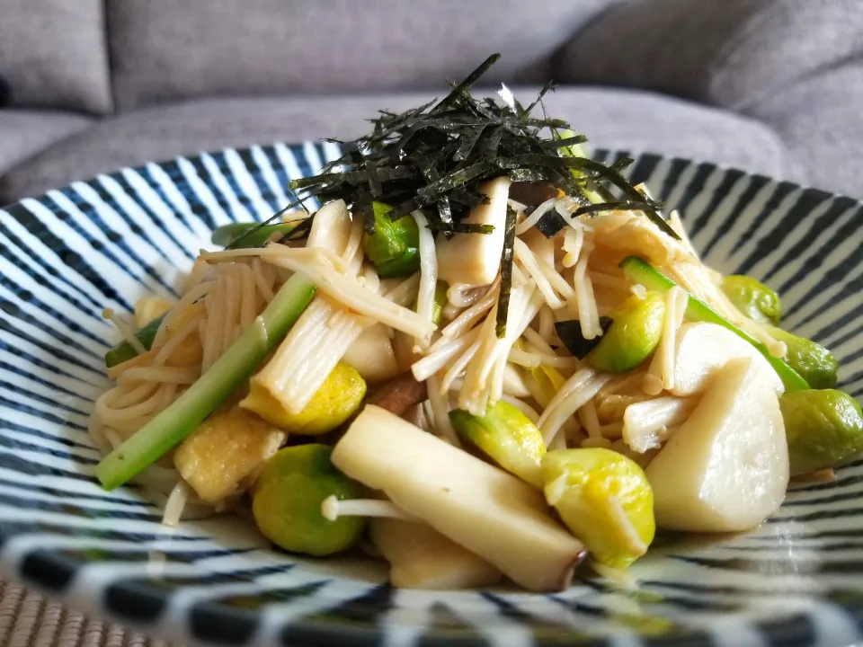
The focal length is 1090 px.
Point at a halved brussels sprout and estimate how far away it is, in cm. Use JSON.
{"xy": [303, 501], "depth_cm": 21.7}
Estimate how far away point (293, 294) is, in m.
0.234
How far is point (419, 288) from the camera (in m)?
0.246
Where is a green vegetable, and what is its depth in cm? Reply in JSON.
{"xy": [207, 388], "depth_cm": 23.1}
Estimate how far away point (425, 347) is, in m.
0.238
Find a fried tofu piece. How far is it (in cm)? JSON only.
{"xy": [226, 453], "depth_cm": 22.7}
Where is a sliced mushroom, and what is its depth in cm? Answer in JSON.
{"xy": [460, 499], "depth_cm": 21.0}
